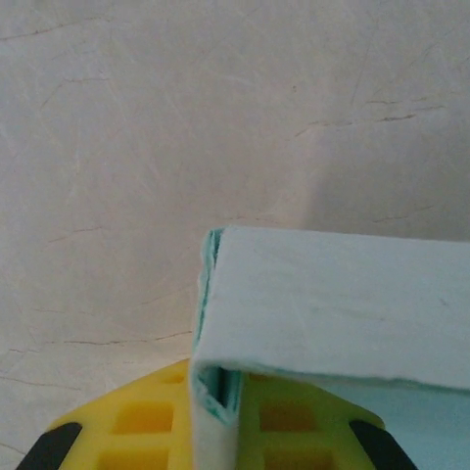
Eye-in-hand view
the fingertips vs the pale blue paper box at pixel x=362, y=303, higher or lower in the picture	Lower.
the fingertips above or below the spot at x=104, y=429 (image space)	Above.
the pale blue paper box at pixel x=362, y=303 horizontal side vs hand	Right.
